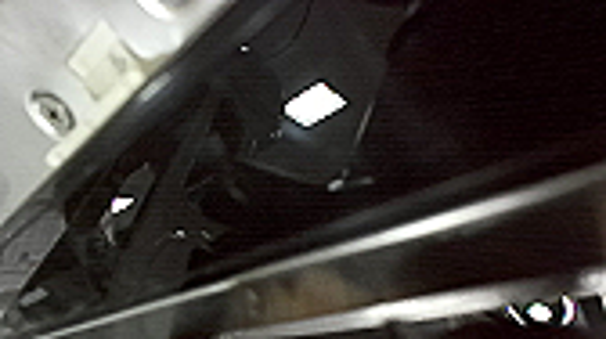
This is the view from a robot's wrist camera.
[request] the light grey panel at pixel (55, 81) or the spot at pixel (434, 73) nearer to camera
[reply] The spot at pixel (434, 73) is nearer.
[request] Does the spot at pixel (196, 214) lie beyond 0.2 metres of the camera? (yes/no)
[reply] No.
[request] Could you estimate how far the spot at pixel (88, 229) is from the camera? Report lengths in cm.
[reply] Depth: 15.0 centimetres.
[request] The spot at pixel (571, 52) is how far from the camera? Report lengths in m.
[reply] Somewhere near 0.062 metres.
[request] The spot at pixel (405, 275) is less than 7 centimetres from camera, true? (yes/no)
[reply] No.
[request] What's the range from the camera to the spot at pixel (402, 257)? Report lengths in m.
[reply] Looks like 0.088 metres.
